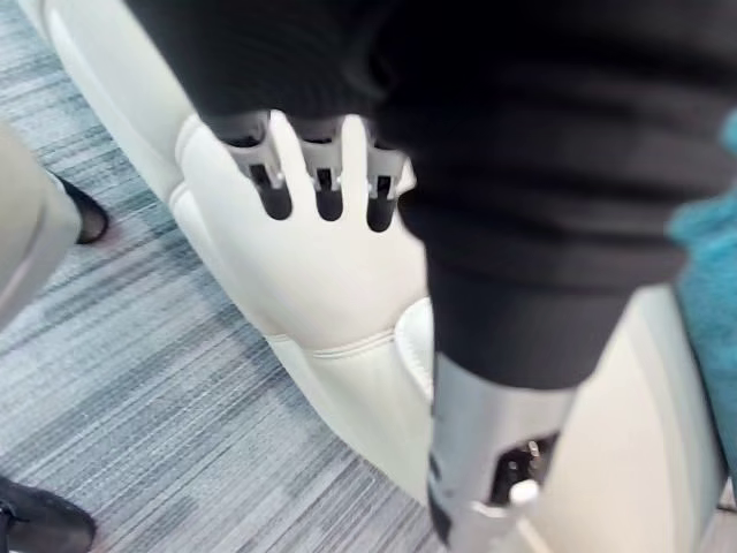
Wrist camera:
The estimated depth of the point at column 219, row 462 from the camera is 22in.
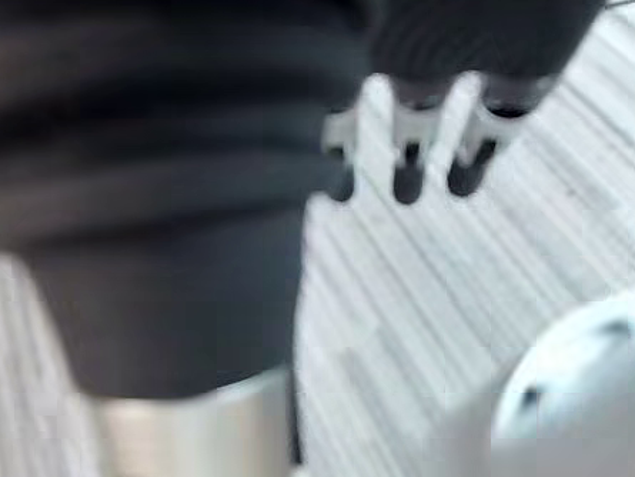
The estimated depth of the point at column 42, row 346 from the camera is 39in.
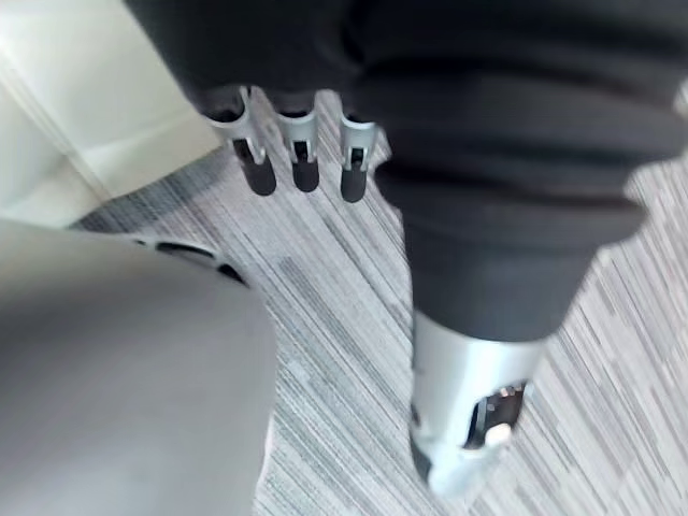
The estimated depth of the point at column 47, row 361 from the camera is 4in.
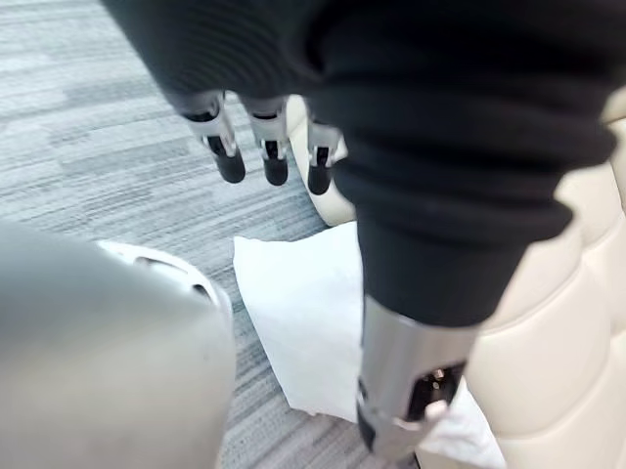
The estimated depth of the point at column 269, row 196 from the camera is 24in.
